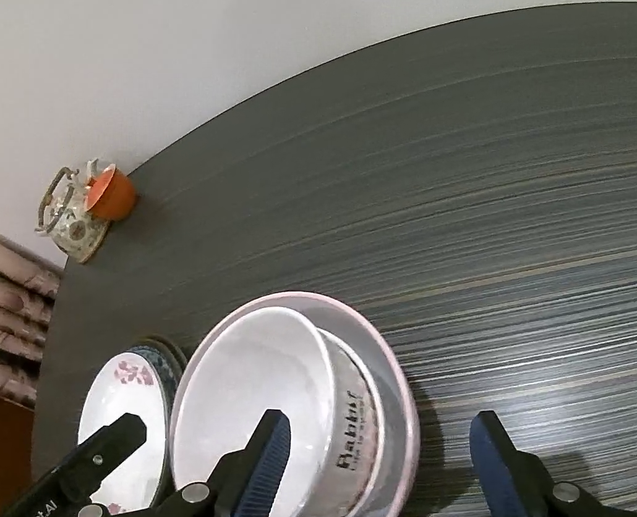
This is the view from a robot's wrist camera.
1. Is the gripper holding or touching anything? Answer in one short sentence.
The gripper's jaws are open with nothing held between them, though it is unclear whether one is touching the bowls.
2. Which is the more distant of the spot at column 514, row 228 and the larger pink-rimmed white bowl at column 381, row 370?
the spot at column 514, row 228
3. how about the spot at column 535, row 336, is it farther than 7.8 centimeters from the camera
yes
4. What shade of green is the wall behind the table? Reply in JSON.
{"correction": "The wall is not green", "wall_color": "white or light grey"}
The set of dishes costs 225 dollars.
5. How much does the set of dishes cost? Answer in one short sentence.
The set of dishes costs 225 dollars.
6. Hey, which is nearer the camera, the spot at column 176, row 116 or the spot at column 579, row 397?
the spot at column 579, row 397
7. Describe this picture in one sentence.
A robot gripper is over a dark, streaked tabletop with stacked bowls near its jaws, and a patterned teapot-like item and a small orange container sit near the far edge by a pale wall.
8. How much is the distance from the spot at column 396, row 375 to the larger pink-rimmed white bowl at column 381, row 370?
0.9 centimeters
